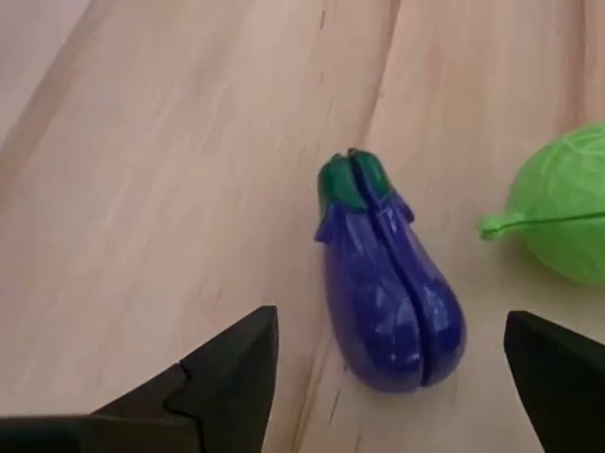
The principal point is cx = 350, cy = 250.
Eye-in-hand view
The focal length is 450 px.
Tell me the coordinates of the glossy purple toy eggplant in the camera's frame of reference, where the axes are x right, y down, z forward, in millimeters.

(13, 16, 111)

